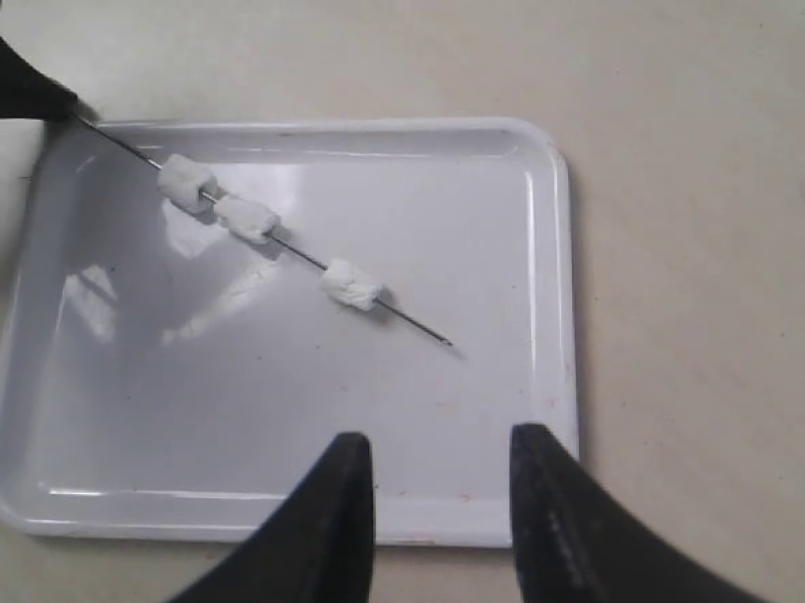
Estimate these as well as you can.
Is the thin metal skewer located at column 140, row 155 inside 60 centimetres of the manipulator's finger tips?
(1) Yes (2) No
-> 1
For alignment with the white tray located at column 183, row 370, is a left correction of the hand required?
(1) No (2) Yes
-> 2
How far forward, along the gripper's axis, is the white tray located at column 183, row 370 from the tips of the jaws?
(1) 18.2 centimetres (2) 32.6 centimetres
-> 1
